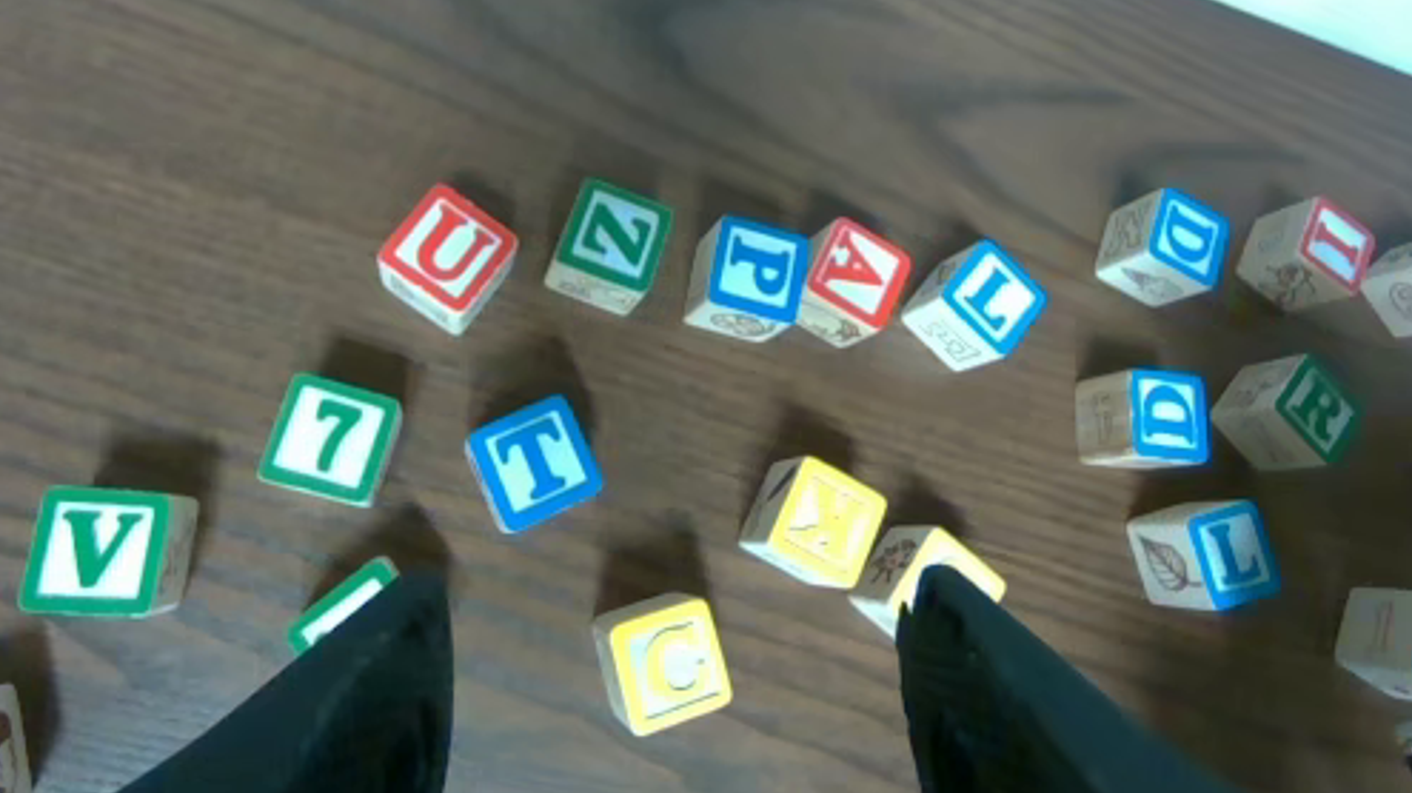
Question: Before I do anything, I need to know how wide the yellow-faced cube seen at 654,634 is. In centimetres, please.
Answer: 3.3 centimetres.

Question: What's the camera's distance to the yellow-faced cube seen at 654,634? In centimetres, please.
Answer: 25.7 centimetres.

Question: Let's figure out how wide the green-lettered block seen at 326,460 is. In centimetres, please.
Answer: 3.1 centimetres.

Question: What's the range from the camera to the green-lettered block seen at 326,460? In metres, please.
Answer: 0.248 metres.

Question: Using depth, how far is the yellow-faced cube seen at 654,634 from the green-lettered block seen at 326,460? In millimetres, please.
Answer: 101 millimetres.

